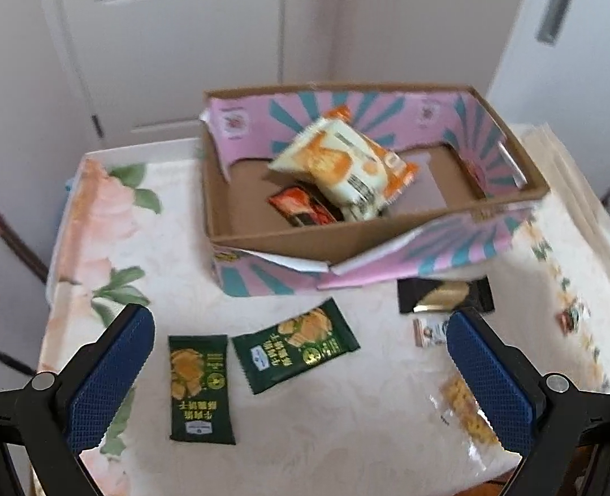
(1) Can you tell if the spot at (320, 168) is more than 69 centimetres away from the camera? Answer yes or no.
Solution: no
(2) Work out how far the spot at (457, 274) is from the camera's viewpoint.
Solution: 33.5 centimetres
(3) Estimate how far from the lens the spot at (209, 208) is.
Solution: 23.9 centimetres
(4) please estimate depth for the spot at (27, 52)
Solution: 65.8 centimetres
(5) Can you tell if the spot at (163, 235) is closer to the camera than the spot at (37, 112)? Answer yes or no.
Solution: yes
